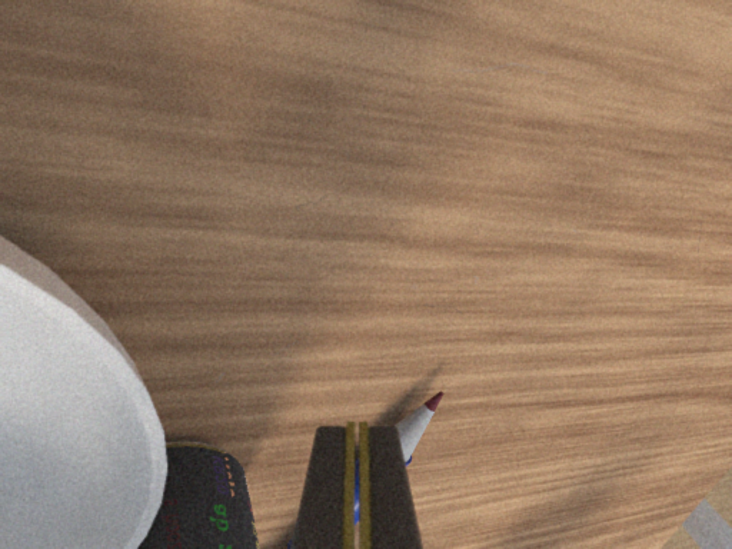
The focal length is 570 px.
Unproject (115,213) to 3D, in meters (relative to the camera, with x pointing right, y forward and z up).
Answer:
(-0.059, 0.135, 0.014)

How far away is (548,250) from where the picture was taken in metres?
0.192

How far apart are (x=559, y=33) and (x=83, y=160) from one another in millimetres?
120

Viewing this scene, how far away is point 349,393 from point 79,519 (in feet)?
0.292

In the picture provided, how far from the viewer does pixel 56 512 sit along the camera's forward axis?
149 mm

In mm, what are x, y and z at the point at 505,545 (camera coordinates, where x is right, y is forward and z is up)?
(77, 316, -150)

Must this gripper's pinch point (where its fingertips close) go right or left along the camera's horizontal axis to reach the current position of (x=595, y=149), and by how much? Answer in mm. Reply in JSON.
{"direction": "right", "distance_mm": 71}

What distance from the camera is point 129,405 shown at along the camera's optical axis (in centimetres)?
12.6

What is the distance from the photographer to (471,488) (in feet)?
0.874

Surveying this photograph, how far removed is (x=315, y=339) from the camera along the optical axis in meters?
0.180

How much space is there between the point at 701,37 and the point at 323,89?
11.2cm

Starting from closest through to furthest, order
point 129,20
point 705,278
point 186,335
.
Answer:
point 129,20 → point 186,335 → point 705,278

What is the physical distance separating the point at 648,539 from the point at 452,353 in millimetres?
285

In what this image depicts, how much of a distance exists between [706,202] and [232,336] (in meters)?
0.172

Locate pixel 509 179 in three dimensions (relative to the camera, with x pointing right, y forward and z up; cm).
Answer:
(4.3, 16.9, 2.8)

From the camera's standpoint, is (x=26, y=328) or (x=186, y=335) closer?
(x=26, y=328)

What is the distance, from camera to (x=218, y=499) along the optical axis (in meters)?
0.169

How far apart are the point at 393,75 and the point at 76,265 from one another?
3.55 inches

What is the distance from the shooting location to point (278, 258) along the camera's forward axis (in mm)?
158

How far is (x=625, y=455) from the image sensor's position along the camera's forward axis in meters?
0.301

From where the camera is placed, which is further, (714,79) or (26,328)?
(714,79)

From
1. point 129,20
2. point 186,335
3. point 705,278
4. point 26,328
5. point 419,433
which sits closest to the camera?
point 129,20

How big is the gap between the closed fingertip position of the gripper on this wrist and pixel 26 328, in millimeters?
86

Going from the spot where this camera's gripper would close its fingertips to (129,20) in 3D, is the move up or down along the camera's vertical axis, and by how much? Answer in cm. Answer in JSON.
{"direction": "up", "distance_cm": 8.4}

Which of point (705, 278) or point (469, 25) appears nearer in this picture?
point (469, 25)

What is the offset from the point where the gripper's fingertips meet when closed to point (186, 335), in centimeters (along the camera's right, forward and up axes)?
(-4.9, 5.2, 1.6)

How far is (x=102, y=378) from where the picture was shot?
132 millimetres
